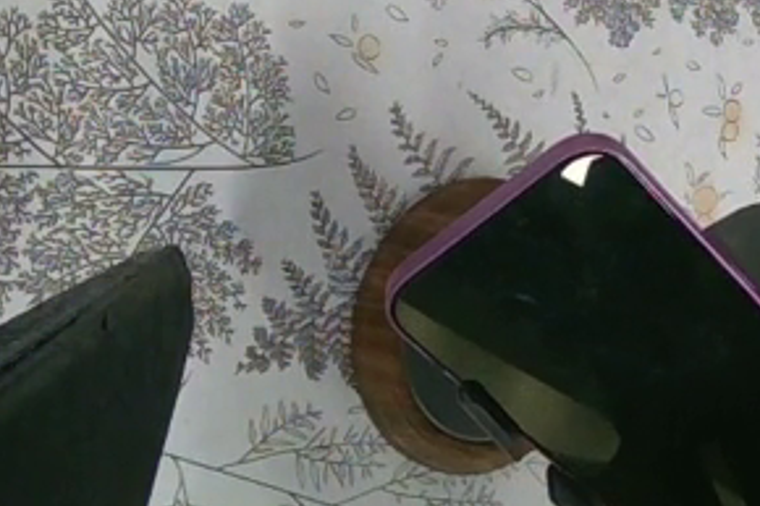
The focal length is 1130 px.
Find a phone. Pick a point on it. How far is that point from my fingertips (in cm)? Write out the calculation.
Where the fingertips would meet: at (505, 290), depth ≈ 14.9 cm
Phone: at (575, 300), depth ≈ 26.9 cm
Forward = object depth - fingertip depth = 26.9 - 14.9 = 12.0 cm
Right of the fingertips ≈ 1.5 cm
Down from the fingertips ≈ 1.7 cm
Distance = √(forward² + right² + down²) = √(12.0² + 1.5² + 1.7²) = 12.2 cm
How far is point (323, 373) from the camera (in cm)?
32.9
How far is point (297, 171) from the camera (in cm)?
32.2
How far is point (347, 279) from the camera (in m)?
0.33
